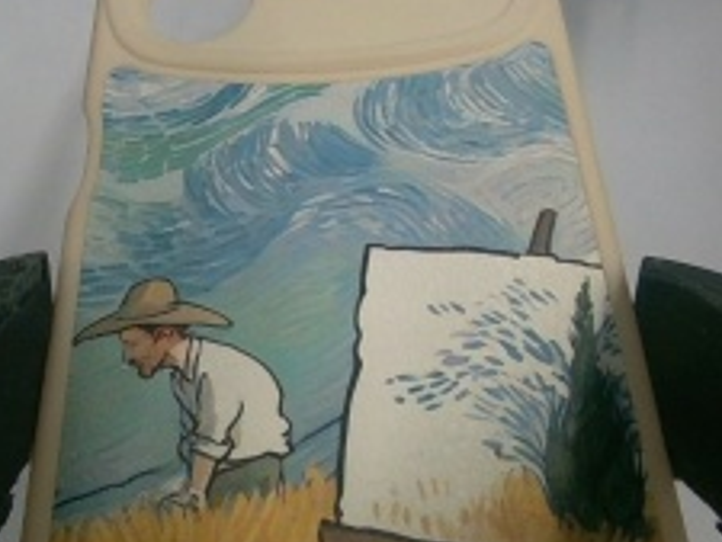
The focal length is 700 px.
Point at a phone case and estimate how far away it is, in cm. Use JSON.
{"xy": [348, 450], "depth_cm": 7.6}
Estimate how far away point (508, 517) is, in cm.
7.3
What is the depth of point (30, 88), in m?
0.245
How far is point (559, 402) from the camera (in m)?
0.078
